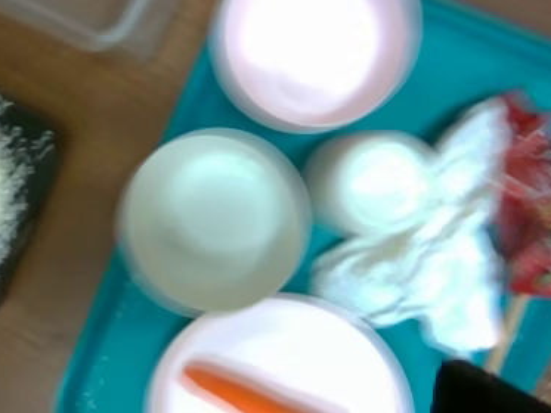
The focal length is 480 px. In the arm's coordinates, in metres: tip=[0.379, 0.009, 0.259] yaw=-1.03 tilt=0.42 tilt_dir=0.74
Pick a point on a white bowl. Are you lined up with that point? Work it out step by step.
White bowl: pixel (216, 204)
Spot straight below the gripper: (237, 237)
Error right in the picture ≈ -0.015 m
Error up in the picture ≈ 0.024 m
Picture right, in the arm's axes = (cos(yaw), sin(yaw)) = (cos(-1.03), sin(-1.03)) = (0.515, -0.857)
Picture up, in the arm's axes = (-sin(yaw), cos(yaw)) = (0.857, 0.515)
Move = error right × picture right + error up × picture up = -0.015 × (0.515, -0.857) + 0.024 × (0.857, 0.515) = (0.013, 0.025) m
New position = tip + move = (0.379, 0.009) + (0.013, 0.025) = (0.392, 0.034) m
Length of the move = √(0.013² + 0.025²) = 0.028 m
Lined up (within 0.02 m)? 0.028 ≥ 0.02, so no
